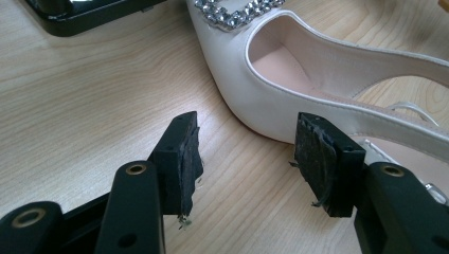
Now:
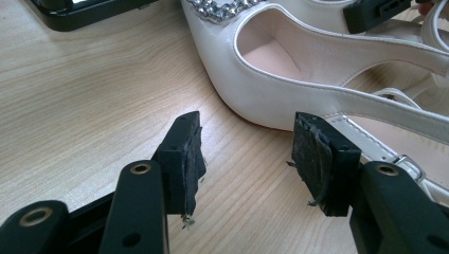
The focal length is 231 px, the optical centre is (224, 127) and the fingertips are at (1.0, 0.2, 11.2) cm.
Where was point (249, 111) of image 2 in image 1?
[259, 124]
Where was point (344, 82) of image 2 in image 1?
[357, 93]
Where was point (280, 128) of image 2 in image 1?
[289, 142]
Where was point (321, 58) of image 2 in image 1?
[333, 68]
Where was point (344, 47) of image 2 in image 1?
[359, 57]
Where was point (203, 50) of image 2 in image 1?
[212, 59]
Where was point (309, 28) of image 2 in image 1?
[322, 36]
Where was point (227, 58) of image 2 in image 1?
[237, 69]
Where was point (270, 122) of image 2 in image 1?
[281, 136]
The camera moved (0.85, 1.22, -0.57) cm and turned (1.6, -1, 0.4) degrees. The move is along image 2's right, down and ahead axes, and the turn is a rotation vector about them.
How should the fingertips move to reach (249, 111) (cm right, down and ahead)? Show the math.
Match in image 1: (259, 124)
Lens distortion: small
Corrected for the turn = (259, 124) rotated by (-1.6, 1, -0.4) degrees = (263, 130)
Parallax in y = 130 - 111 = 19 px
Pixels from centre = 130 - 127 = 3 px
Depth = (focal length · move down - pixels from centre · move ahead) / parallax = (231 · 1.22 - 3 · (-0.57)) / 19 = (281.82 - (-1.71)) / 19 = 283.53 / 19 = 14.9 cm
Right of the camera = (x - centre x) · depth / focal length = (249 - 224) · 14.9 / 231 = 1.6 cm
Down from the camera = (y - centre y) · depth / focal length = (111 - 127) · 14.9 / 231 = -1.0 cm
From the fingertips = (right, down, depth) - fingertips = (1.6, -1.0, 14.9) - (1.0, 0.2, 11.2) = (0.6, -1.2, 3.7) cm
Would the fingertips close on that exact spot? no
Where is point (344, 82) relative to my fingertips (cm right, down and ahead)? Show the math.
Match in image 1: (357, 93)
Lens distortion: small
Corrected for the turn = (357, 93) rotated by (-1.6, 1, -0.4) degrees = (362, 98)
Parallax in x = 362 - 344 = 18 px
Pixels from centre = 362 - 224 = 138 px
Depth = (focal length · move right - pixels from centre · move ahead) / parallax = (231 · 0.85 - 138 · (-0.57)) / 18 = (196.35 - (-78.66)) / 18 = 275.01 / 18 = 15.3 cm
Right of the camera = (x - centre x) · depth / focal length = (344 - 224) · 15.3 / 231 = 7.9 cm
Down from the camera = (y - centre y) · depth / focal length = (82 - 127) · 15.3 / 231 = -3.0 cm
From the fingertips = (right, down, depth) - fingertips = (7.9, -3.0, 15.3) - (1.0, 0.2, 11.2) = (6.9, -3.2, 4.1) cm
Would the fingertips close on that exact spot? no
